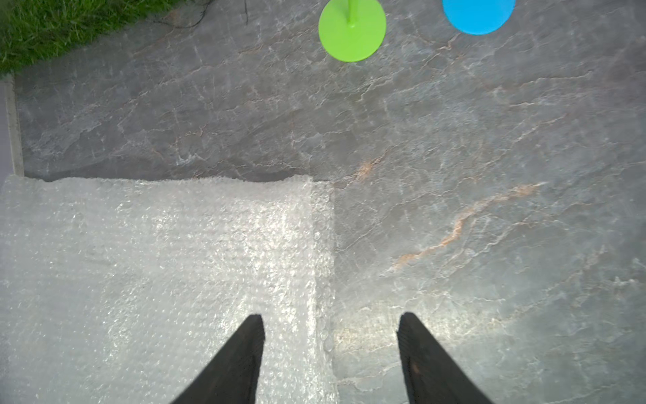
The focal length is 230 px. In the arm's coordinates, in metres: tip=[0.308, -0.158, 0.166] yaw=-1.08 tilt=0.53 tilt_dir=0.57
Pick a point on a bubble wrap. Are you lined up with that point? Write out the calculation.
Bubble wrap: at (140, 267)
Where the gripper would land: (332, 258)
Error right in the picture ~ -0.212 m
Error up in the picture ~ -0.008 m
Picture right, in the arm's axes = (cos(yaw), sin(yaw)) = (cos(-1.08), sin(-1.08)) = (0.471, -0.882)
Picture up, in the arm's axes = (-sin(yaw), cos(yaw)) = (0.882, 0.471)
Move = error right * picture right + error up * picture up = -0.212 * (0.471, -0.882) + (-0.008) * (0.882, 0.471) = (-0.107, 0.183) m
Target = tip + move = (0.308, -0.158) + (-0.107, 0.183) = (0.201, 0.025) m
Distance to move = sqrt((-0.107)**2 + 0.183**2) = 0.212 m
Lined up (within 0.02 m)? 0.212 >= 0.02, so no
